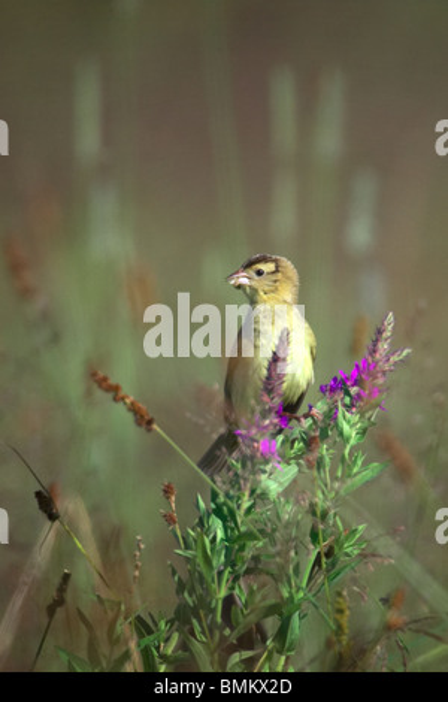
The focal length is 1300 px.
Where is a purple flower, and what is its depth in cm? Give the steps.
Position in the image: (366, 372)
Edge pixels: (333, 417), (393, 317)
Apparent size = sqrt((393 - 333)**2 + (417 - 317)**2) = 117 px
Real size ~ 6.1 cm
Depth = focal length * real size / apparent size = 1300 * 6.1 / 117 = 67.8 cm
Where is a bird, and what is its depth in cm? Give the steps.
Position in the image: (265, 341)
Edge pixels: (223, 469), (285, 259)
Apparent size = sqrt((285 - 223)**2 + (469 - 259)**2) = 219 px
Real size ~ 14.1 cm
Depth = focal length * real size / apparent size = 1300 * 14.1 / 219 = 83.7 cm
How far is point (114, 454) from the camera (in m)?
0.876
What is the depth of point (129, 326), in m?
0.888
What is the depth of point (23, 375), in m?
0.946
